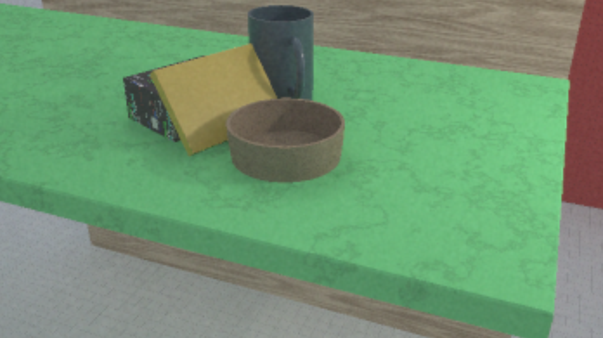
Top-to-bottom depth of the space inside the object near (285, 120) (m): 0.036 m
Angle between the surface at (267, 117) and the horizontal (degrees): 85°
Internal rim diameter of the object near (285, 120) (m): 0.111 m
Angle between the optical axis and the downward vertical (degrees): 61°
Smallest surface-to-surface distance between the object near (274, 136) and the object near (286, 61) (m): 0.022 m
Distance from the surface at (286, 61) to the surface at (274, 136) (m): 0.094 m
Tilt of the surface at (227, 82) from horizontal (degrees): 53°
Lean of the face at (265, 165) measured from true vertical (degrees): 5°
